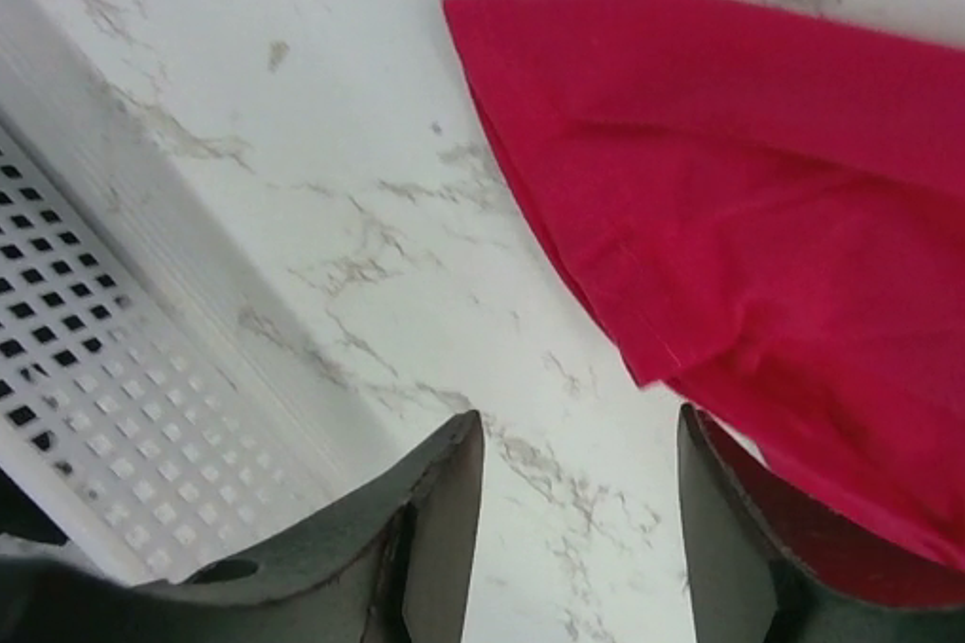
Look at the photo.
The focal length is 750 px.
the red cloth at pixel (892, 251) lateral position vs fingertips (meters) ... right: 0.084
the red cloth at pixel (892, 251) along-axis offset from the fingertips (meters) ... 0.062
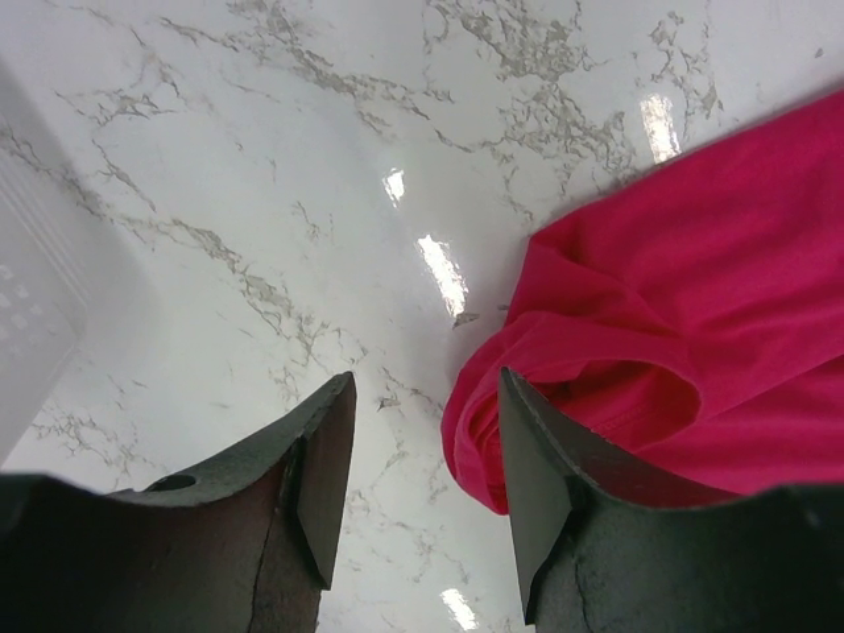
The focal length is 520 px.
the red cloth at pixel (675, 319) lateral position vs fingertips (meters) ... right: 0.112
the red cloth at pixel (675, 319) along-axis offset from the fingertips (meters) ... 0.065
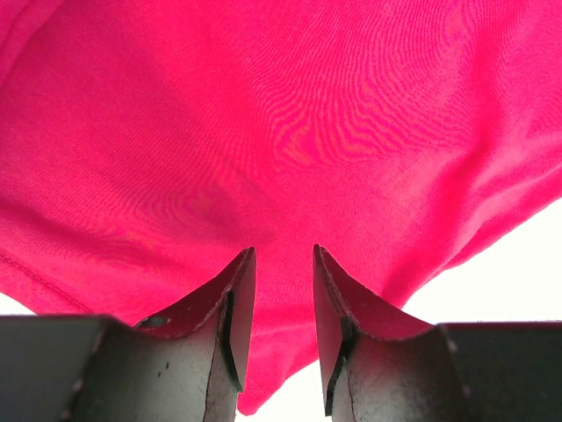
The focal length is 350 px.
the red cloth at pixel (176, 132) lateral position vs fingertips (meters) ... left: 0.039
the red cloth at pixel (176, 132) along-axis offset from the fingertips (meters) ... 0.025
